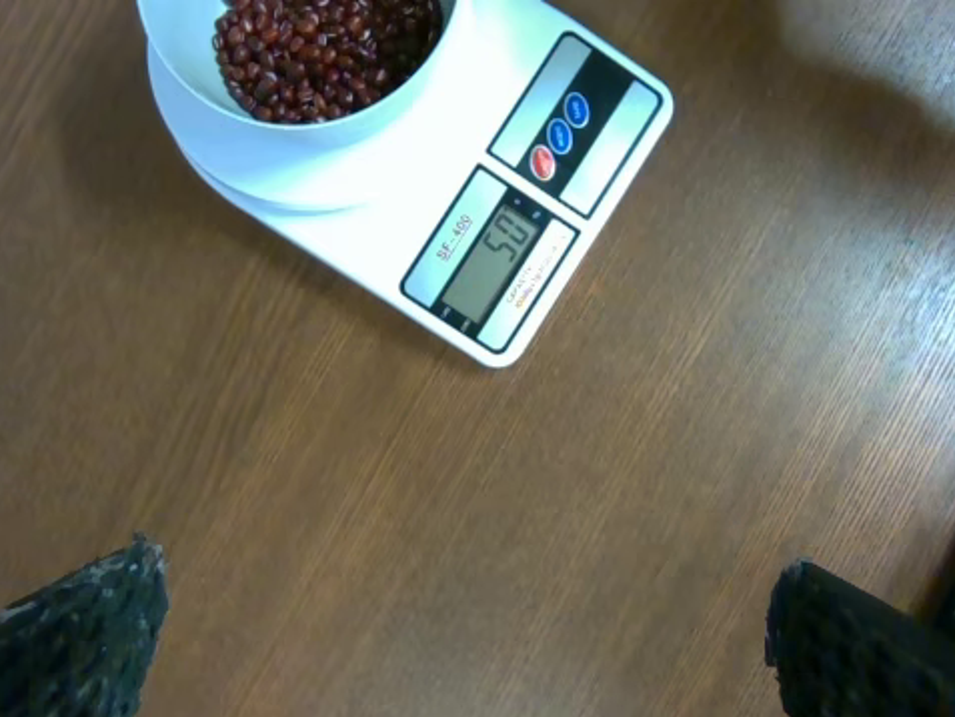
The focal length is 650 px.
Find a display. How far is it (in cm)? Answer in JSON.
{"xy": [501, 249], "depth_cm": 29.3}
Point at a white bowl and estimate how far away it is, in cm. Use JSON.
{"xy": [327, 133], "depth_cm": 24.4}
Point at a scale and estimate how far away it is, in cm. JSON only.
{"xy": [457, 209], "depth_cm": 29.1}
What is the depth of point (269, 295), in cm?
31.3
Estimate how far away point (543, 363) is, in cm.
30.8
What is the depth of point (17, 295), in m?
0.32
